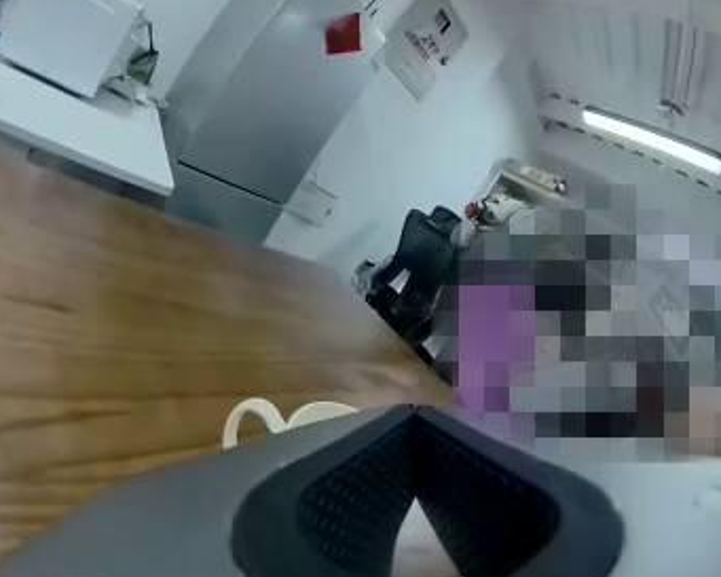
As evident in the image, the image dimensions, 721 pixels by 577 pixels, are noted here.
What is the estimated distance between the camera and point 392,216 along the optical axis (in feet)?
7.876

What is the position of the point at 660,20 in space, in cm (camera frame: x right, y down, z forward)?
(189.1, -170.7, 106.2)

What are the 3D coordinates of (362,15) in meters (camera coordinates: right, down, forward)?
(-0.025, -1.050, 0.981)

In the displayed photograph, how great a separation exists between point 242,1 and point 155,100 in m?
0.544

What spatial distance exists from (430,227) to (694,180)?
3.018 m

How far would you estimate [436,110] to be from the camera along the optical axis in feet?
6.453

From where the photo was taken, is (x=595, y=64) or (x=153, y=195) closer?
(x=153, y=195)

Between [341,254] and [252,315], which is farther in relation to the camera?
[341,254]

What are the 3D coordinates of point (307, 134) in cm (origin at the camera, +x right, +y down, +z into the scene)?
(-23.3, -63.4, 123.2)

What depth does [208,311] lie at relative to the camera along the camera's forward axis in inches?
14.44

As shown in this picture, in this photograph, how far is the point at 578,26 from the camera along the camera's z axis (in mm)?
1638

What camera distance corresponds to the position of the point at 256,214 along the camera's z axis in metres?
1.344

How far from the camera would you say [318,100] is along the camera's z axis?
114.9cm

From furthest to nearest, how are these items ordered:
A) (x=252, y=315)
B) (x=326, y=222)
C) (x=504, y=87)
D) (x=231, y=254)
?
(x=504, y=87) > (x=326, y=222) > (x=231, y=254) > (x=252, y=315)

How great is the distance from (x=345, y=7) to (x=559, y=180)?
258.4cm

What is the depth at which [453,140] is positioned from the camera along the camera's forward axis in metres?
2.277

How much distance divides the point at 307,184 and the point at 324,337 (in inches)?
58.74

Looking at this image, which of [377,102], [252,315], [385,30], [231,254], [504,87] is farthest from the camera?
[504,87]

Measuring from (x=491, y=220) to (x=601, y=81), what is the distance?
8.090 ft

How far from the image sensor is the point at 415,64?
1643 millimetres

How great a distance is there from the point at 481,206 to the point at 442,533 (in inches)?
48.01

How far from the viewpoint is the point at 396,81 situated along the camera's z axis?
1.662 m

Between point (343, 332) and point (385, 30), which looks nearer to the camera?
point (343, 332)
